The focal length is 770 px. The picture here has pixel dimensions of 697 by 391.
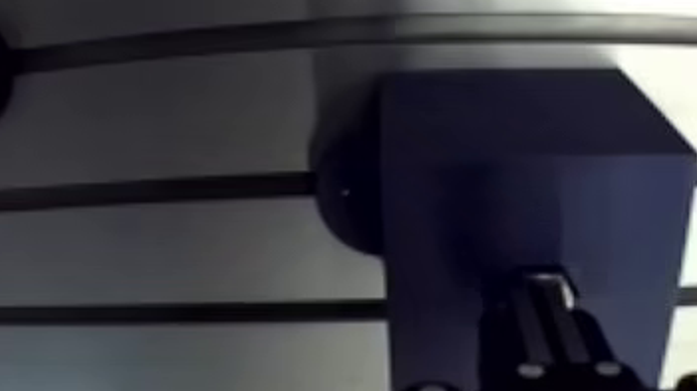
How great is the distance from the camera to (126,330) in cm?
28.0

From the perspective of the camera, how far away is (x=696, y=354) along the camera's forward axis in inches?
10.73

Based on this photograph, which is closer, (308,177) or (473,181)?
(473,181)

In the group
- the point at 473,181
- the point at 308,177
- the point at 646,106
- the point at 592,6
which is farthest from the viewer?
the point at 308,177

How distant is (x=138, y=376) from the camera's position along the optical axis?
0.288 meters

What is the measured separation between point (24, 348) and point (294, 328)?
11.4 centimetres

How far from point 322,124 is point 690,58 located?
0.119 m

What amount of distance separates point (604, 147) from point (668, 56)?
7.4 cm

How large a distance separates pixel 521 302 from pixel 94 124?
153 mm

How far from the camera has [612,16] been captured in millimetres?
223

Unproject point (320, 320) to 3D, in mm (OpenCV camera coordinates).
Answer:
(-10, 45, 274)

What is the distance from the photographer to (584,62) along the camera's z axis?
0.225 meters

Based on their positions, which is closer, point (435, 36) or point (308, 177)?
point (435, 36)

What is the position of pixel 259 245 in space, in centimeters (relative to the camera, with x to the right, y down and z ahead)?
(-3.1, 1.7, 26.0)

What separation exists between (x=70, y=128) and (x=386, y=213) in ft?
0.415

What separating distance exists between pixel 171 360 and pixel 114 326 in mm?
26

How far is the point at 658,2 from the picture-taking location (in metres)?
0.214

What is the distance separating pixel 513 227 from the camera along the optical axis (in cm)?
17.3

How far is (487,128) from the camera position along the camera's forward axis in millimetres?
185

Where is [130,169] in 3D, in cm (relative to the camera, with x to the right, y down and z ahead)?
(-7.3, -0.9, 24.9)

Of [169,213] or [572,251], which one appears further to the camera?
[169,213]

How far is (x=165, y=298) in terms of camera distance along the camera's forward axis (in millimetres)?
272

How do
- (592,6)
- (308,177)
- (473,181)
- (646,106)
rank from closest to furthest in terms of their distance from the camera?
(473,181) < (646,106) < (592,6) < (308,177)
